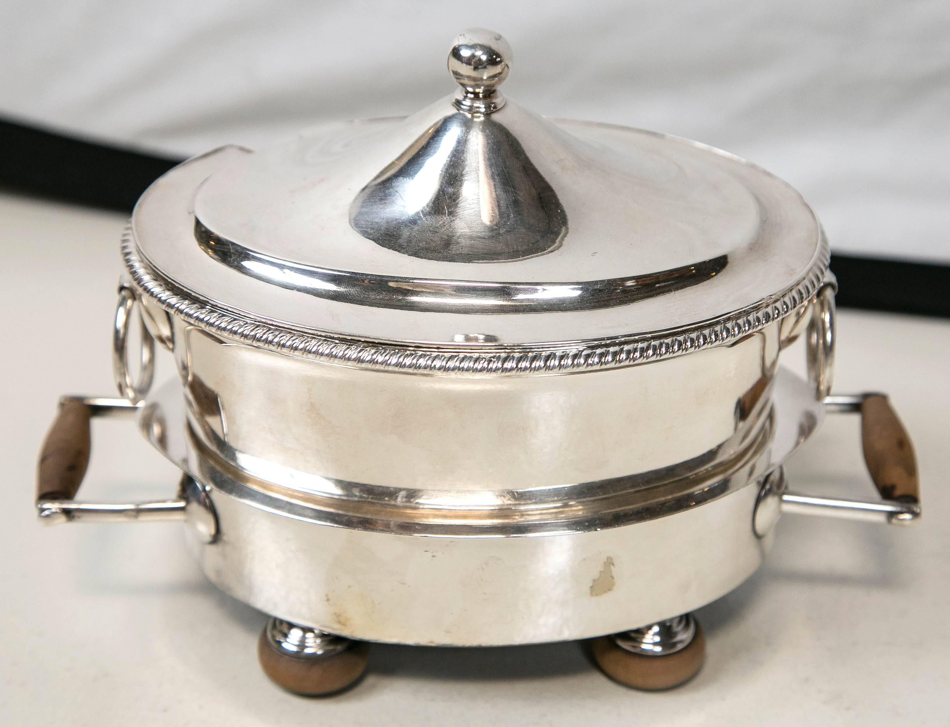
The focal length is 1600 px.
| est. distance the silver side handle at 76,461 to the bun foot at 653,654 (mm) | 240 |
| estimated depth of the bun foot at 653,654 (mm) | 597 |
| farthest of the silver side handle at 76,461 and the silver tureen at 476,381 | silver side handle |
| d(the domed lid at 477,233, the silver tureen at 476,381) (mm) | 60 |
